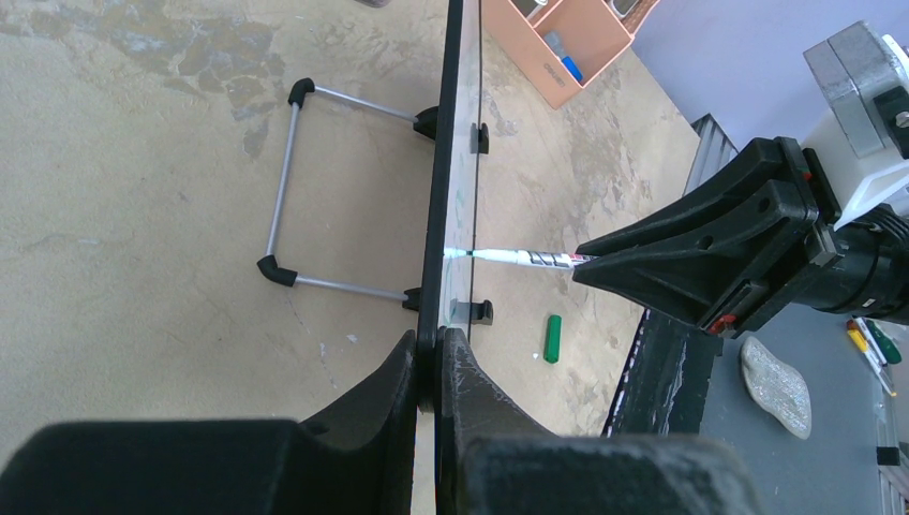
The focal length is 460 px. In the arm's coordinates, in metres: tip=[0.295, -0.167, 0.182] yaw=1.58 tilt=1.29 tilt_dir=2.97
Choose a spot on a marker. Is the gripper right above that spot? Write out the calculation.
Marker: pixel (563, 262)
Going straight down, the gripper lands at: (303, 397)
Gap right in the picture ≈ 0.125 m
Gap up in the picture ≈ 0.080 m
Picture right, in the arm's axes = (cos(yaw), sin(yaw)) = (cos(1.58), sin(1.58)) = (-0.009, 1.000)
Picture up, in the arm's axes = (-sin(yaw), cos(yaw)) = (-1.000, -0.009)
Move = gap right × picture right + gap up × picture up = 0.125 × (-0.009, 1.000) + 0.080 × (-1.000, -0.009) = (-0.081, 0.124) m
New position = tip + move = (0.295, -0.167) + (-0.081, 0.124) = (0.214, -0.043) m
Distance to move = √((-0.081)² + 0.124²) = 0.148 m
Lined up (within 0.02 m)? 0.148 ≥ 0.02, so no
